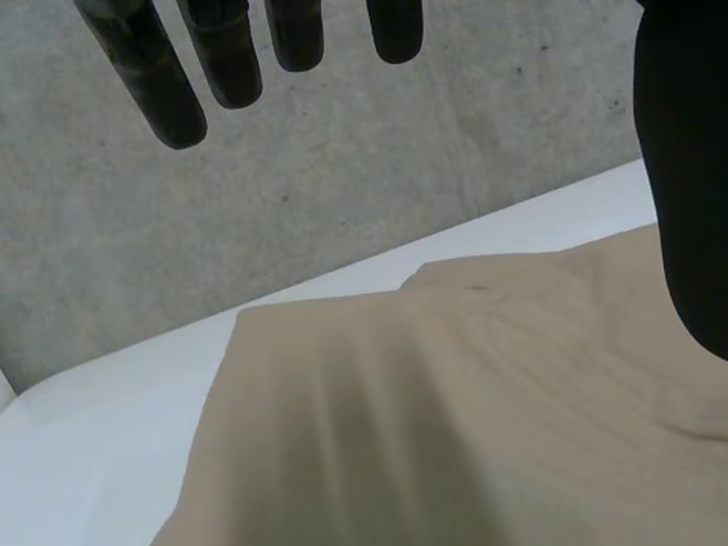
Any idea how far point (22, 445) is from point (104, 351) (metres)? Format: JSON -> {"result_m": 0.170}
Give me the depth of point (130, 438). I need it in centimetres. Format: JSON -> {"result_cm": 49.2}
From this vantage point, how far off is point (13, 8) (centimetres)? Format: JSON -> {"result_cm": 60.8}
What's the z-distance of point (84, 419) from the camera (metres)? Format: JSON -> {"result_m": 0.555}
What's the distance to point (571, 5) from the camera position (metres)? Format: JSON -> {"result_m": 0.681}
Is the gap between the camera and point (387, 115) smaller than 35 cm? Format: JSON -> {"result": false}
